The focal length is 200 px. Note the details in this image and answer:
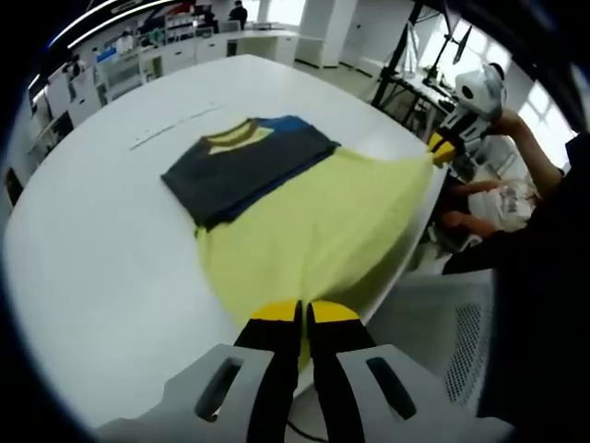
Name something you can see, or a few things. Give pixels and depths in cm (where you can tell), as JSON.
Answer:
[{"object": "shirt", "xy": [304, 231], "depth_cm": 26.0}, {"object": "white counter", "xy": [83, 268]}]

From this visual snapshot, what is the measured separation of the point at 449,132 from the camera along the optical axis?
0.228m

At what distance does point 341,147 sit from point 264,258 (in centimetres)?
28.3

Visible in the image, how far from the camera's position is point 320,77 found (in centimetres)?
276.1

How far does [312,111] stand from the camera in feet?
1.593

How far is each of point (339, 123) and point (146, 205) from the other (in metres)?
0.485

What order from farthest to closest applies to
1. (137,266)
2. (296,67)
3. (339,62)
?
(339,62)
(296,67)
(137,266)

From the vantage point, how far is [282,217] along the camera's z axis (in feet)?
0.892

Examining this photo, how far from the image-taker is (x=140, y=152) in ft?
1.021

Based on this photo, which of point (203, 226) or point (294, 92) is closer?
point (203, 226)

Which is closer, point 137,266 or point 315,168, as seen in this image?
point 137,266

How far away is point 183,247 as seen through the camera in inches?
9.13

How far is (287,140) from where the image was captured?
377mm

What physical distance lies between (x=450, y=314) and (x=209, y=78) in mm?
934

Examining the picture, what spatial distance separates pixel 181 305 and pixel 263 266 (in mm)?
121

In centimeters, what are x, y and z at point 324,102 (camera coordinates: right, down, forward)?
(6.7, -35.6, 53.4)

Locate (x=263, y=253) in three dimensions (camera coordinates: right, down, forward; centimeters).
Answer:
(-5.0, 4.4, 23.7)

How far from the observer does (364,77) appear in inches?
133.22
